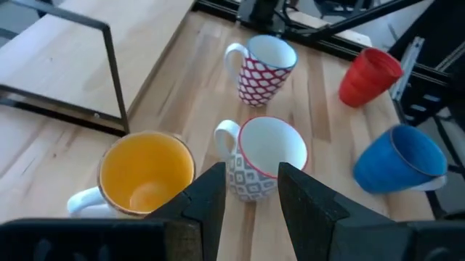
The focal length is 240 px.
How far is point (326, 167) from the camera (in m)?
0.404
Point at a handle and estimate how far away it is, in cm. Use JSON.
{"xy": [228, 127], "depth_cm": 27.8}
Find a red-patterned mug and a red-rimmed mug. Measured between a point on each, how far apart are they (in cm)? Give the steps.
Red-patterned mug: at (269, 54), depth ~ 40.0 cm
Red-rimmed mug: at (269, 141), depth ~ 30.5 cm
Offset in the image plane ~ 14.6 cm
Depth offset = 40.0 - 30.5 = 9.5 cm
Total distance = sqrt(offset in the image plane**2 + depth offset**2) = sqrt(14.6**2 + 9.5**2) = 17.4 cm
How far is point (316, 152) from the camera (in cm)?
41.7
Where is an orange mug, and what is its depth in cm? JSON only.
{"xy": [146, 173], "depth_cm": 28.7}
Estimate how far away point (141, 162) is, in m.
0.266
